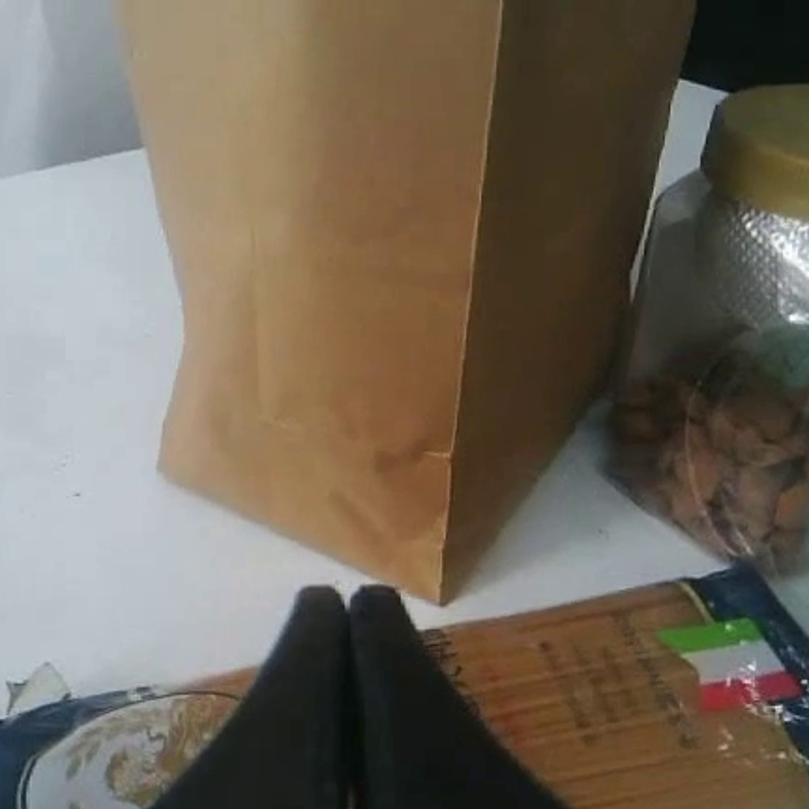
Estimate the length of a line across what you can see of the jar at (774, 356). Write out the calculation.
True size ≈ 17.9 cm
Opposite edges: (765, 566), (786, 87)
Apparent size = √((786 - 765)² + (566 - 87)²) = 479 px
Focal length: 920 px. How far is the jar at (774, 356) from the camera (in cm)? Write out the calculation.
Distance = focal length · true size / apparent size = 920 · 17.9 / 479 = 34.4 cm
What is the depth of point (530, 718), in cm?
27.7
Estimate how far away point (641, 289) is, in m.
0.382
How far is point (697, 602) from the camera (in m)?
0.320
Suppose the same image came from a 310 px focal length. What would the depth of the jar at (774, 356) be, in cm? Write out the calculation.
Distance = focal length · true size / apparent size = 310 · 17.9 / 479 = 11.6 cm
